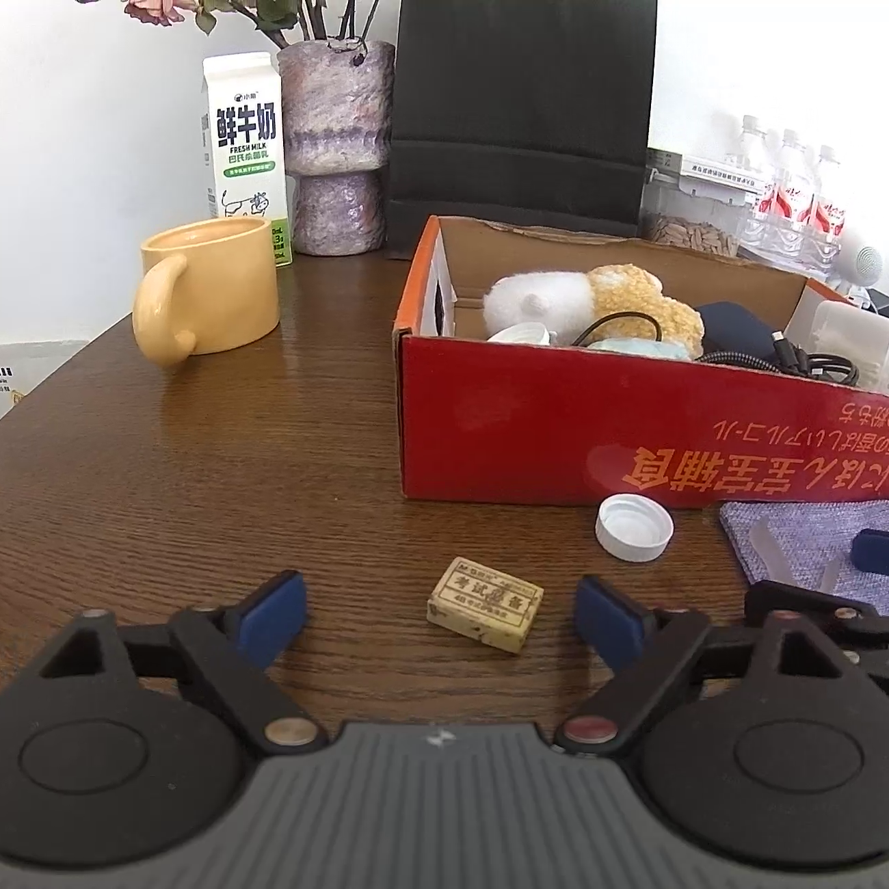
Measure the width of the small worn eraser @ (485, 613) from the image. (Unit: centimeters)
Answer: 3.2cm.
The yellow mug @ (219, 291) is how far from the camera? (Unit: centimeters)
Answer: 29.1cm.
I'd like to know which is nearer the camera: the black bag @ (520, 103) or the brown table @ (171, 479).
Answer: The brown table.
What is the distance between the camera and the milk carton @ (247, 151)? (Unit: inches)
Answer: 15.7in.
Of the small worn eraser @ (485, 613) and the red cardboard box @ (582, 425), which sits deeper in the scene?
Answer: The red cardboard box.
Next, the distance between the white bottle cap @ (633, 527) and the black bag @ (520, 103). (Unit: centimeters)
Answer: 42.9cm.
